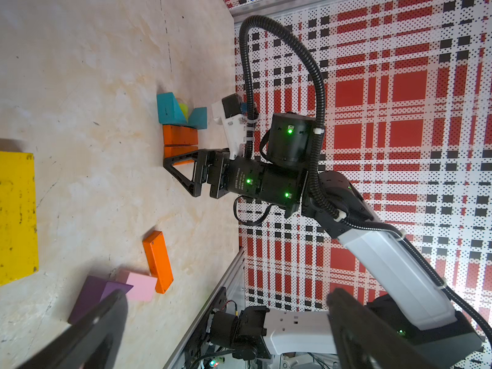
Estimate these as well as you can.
**Question:** Sideways move to line up with the orange block at (155, 247), please. In inches, please.
**Answer:** For the orange block at (155, 247): 4.0 inches to the left.

**Question:** Distance of the orange block at (155, 247) from the lens in inches?
**Answer:** It's 11.6 inches away.

**Question:** As viewed from the wrist camera, by how much is the yellow block at (3, 172) above or below the gripper's line in inches?
**Answer:** Offset is 1.1 inches up.

**Question:** With respect to the gripper, is the yellow block at (3, 172) located on the left or on the right?
**Answer:** Left, as far as I can tell.

